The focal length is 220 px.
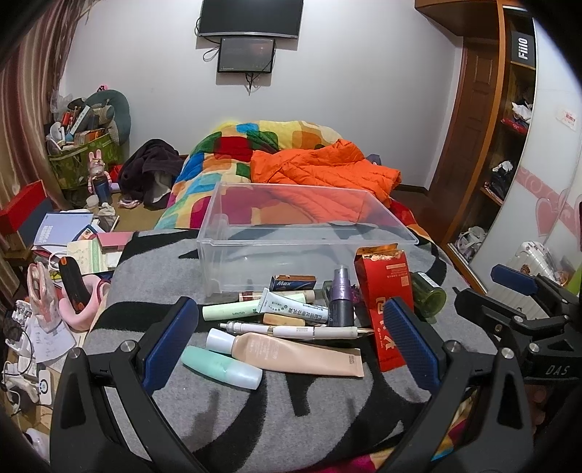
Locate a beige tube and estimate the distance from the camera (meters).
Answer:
[297, 355], 0.179 meters

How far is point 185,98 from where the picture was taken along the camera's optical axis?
135.2 cm

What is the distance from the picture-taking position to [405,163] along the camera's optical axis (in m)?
2.103

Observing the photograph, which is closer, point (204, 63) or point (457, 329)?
point (457, 329)

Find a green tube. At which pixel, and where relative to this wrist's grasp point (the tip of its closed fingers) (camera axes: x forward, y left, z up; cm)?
(228, 311), offset (7.9, 6.2, -4.2)

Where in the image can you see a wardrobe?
(509, 145)

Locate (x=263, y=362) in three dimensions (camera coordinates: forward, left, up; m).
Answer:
(0.173, 0.024, -0.113)

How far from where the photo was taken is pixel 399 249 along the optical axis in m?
0.253

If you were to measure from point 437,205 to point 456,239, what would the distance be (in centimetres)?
90.9

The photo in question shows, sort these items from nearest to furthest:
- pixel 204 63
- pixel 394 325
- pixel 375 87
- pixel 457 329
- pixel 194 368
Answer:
pixel 394 325
pixel 194 368
pixel 457 329
pixel 204 63
pixel 375 87

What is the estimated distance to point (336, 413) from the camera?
0.139 meters

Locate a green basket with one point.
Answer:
[84,160]

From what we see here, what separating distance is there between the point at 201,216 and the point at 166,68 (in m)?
1.574

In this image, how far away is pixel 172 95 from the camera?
1.301m

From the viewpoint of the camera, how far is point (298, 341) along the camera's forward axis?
0.193 meters

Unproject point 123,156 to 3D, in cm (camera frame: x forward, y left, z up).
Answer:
(140.4, 141.3, 66.1)

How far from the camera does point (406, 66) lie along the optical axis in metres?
1.417

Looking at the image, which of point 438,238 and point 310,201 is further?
point 438,238

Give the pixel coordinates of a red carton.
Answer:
[387, 294]

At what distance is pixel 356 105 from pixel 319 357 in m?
1.993

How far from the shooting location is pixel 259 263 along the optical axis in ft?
0.750

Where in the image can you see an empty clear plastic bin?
(309, 232)

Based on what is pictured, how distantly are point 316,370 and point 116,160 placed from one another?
1.916 meters
